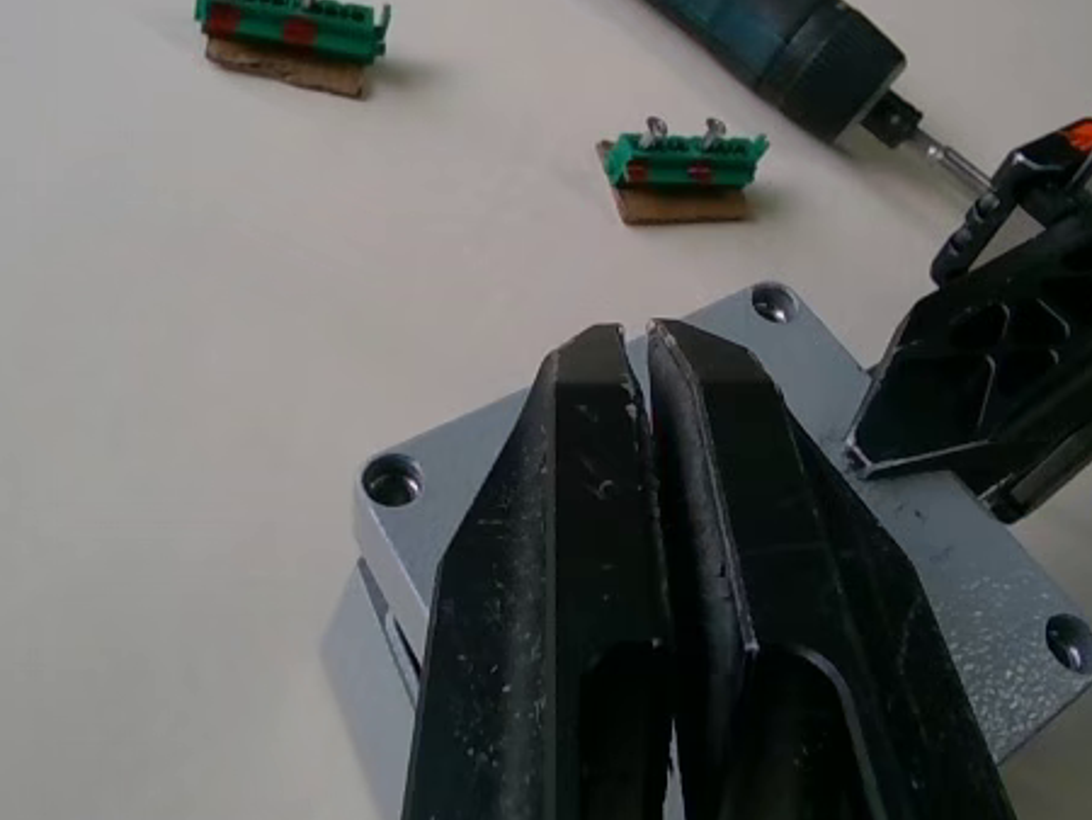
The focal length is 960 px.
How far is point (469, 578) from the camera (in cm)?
6.5
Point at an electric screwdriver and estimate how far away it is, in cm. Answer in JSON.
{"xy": [787, 37], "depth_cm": 29.1}
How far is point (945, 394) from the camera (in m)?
0.148
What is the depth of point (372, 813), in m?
0.158
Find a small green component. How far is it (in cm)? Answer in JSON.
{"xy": [656, 163], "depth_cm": 25.6}
